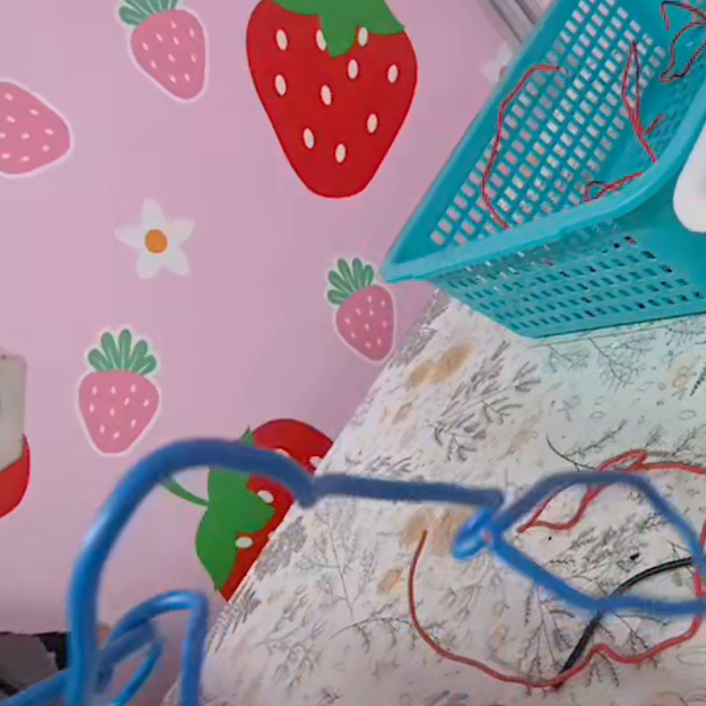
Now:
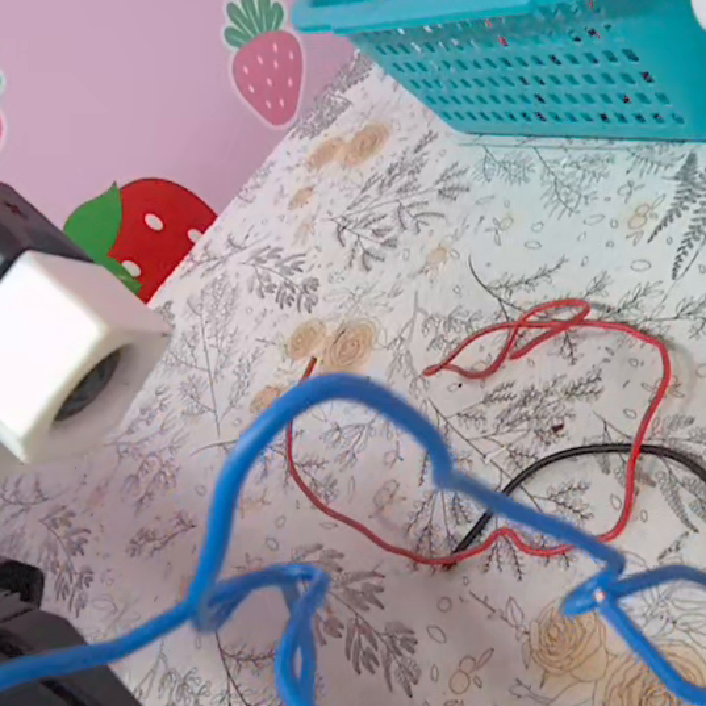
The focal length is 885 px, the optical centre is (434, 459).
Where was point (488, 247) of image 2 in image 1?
[561, 424]
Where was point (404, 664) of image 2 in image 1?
out of view
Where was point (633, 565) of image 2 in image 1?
out of view
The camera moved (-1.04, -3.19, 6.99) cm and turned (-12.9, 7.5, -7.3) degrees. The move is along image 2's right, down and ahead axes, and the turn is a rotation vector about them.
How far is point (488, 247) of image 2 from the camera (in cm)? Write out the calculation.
Match in image 1: (561, 424)
Lens distortion: small, but non-square pixels can throw off triangulation
Estimated depth ≈ 44.6 cm
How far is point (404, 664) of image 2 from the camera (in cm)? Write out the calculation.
Match in image 1: out of view, so can't triangulate
Estimated depth ≈ 33.3 cm
